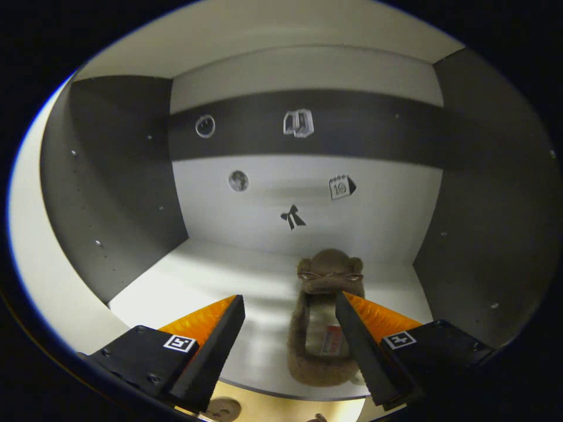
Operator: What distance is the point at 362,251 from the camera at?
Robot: 0.297 m
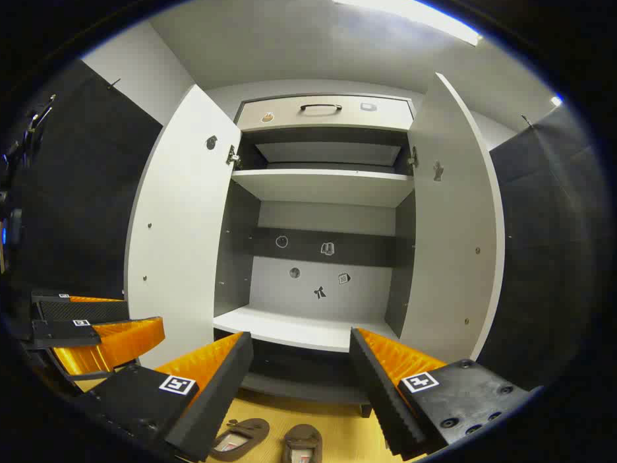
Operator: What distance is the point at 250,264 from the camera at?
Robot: 0.712 m
